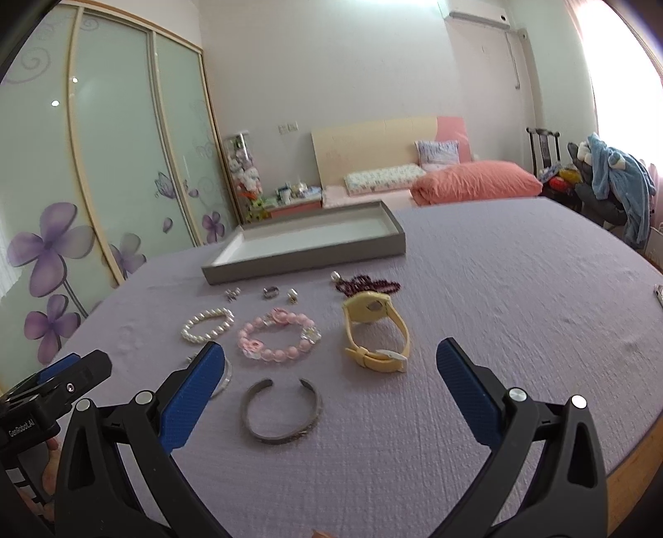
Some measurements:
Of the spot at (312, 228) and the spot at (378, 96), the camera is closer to the spot at (312, 228).
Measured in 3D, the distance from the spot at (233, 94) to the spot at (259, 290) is 8.0 feet.
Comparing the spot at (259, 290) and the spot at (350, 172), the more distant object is the spot at (350, 172).
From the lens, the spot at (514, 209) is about 1.5 feet away.
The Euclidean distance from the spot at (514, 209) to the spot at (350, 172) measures 6.2 feet.
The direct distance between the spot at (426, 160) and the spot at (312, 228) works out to 6.4 feet.
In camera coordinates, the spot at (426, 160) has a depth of 6.7 feet.
